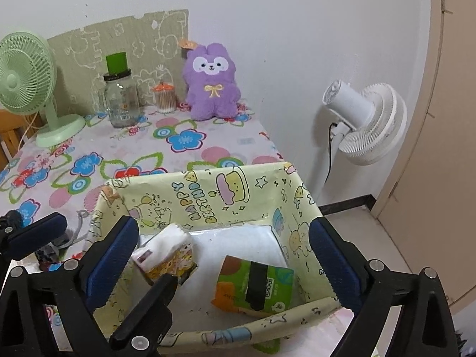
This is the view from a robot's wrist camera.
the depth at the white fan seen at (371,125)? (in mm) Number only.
535
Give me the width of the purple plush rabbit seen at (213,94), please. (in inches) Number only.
4.7
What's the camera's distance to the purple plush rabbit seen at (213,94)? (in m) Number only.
0.511
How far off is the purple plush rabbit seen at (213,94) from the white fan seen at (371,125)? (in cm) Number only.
46.5
